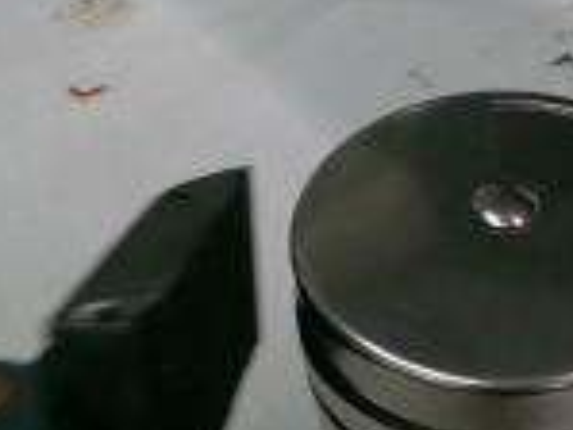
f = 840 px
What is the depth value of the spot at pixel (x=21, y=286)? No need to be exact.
about 199 mm
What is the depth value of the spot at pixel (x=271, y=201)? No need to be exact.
about 204 mm
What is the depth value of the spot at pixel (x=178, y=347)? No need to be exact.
about 79 mm
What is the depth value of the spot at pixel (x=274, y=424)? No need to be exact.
about 160 mm
